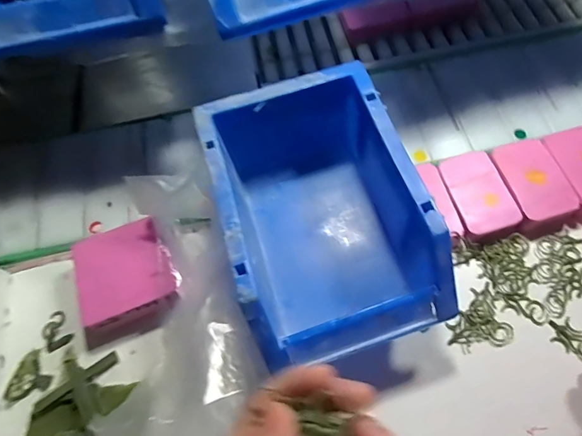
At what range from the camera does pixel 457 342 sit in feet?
0.913

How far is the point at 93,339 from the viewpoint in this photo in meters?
0.318

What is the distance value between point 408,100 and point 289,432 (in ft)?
1.012

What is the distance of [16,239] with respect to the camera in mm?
352

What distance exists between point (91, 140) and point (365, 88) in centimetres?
27.5

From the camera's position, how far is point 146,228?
1.044 ft

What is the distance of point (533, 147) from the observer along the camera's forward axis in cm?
31.4

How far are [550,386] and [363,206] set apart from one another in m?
0.184

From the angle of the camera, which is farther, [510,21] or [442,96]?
[510,21]

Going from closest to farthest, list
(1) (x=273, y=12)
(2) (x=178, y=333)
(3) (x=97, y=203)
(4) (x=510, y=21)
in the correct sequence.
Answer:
(1) (x=273, y=12)
(2) (x=178, y=333)
(3) (x=97, y=203)
(4) (x=510, y=21)

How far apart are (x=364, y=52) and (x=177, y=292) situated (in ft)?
0.991

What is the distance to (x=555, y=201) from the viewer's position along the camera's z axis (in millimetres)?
291

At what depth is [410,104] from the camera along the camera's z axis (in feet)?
1.182

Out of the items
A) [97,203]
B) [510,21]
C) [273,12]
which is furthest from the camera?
[510,21]

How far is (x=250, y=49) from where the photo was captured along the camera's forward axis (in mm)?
432

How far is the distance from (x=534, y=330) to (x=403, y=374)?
4.09 inches

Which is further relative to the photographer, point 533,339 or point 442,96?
point 442,96

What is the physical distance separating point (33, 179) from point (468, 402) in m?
0.406

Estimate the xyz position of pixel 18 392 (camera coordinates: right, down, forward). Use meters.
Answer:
(-0.195, 0.126, 0.303)

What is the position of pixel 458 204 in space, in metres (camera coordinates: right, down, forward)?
(0.134, -0.011, 0.303)

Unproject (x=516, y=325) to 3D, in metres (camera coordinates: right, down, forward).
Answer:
(0.168, 0.080, 0.277)

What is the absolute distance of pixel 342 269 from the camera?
0.293 m
